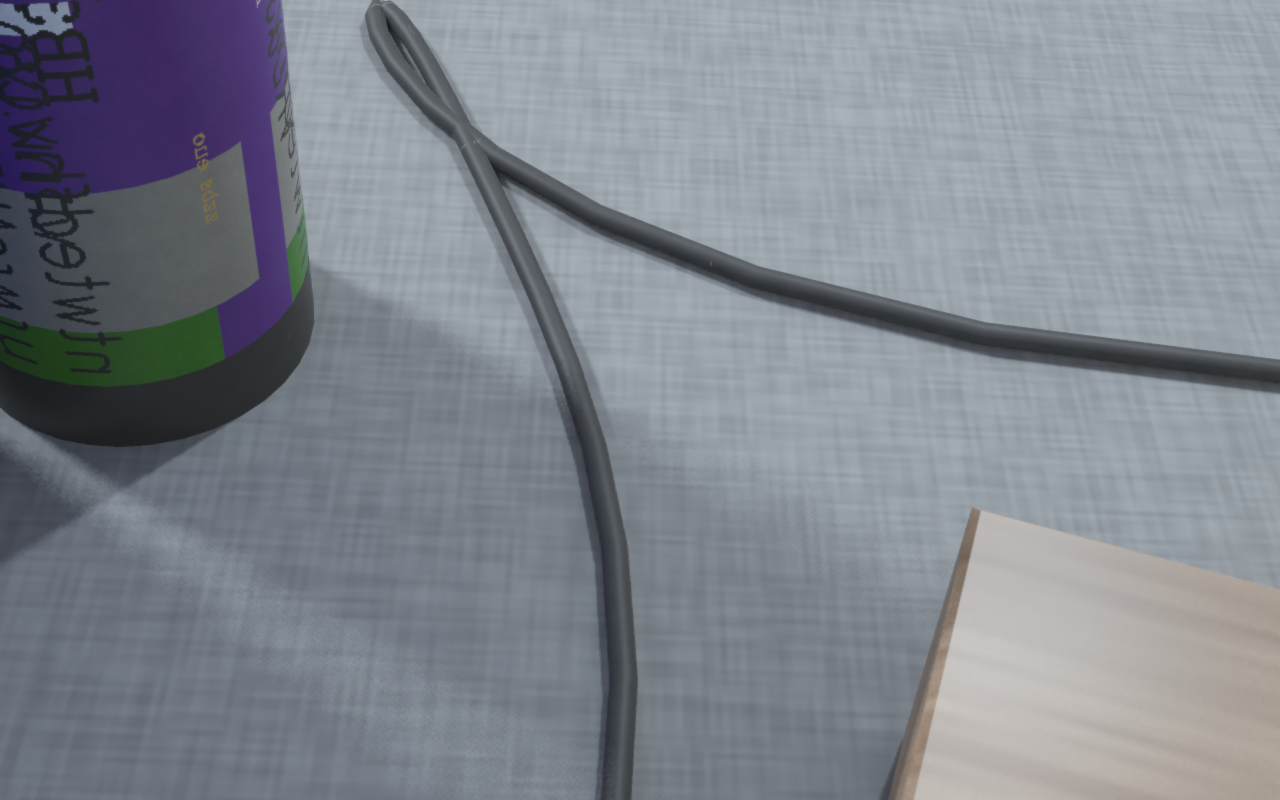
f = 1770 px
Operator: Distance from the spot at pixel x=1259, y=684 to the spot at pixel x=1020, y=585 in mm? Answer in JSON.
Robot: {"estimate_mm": 30}
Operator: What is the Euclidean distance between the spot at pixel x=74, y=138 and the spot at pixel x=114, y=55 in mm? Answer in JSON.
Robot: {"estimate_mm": 15}
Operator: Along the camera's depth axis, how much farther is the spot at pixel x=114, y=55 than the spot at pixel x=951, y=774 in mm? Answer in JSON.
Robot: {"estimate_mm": 44}
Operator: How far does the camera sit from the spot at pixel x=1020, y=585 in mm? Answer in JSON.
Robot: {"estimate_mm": 221}
